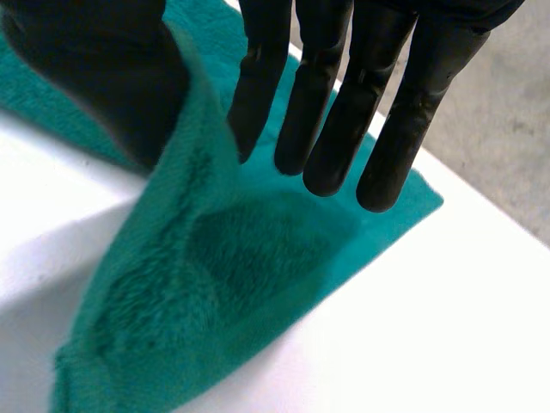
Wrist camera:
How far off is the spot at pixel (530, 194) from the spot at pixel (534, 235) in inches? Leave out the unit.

2.6

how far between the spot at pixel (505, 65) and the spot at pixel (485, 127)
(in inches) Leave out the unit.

3.5

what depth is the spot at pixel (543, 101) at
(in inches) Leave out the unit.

18.6

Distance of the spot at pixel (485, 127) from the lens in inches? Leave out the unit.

20.2

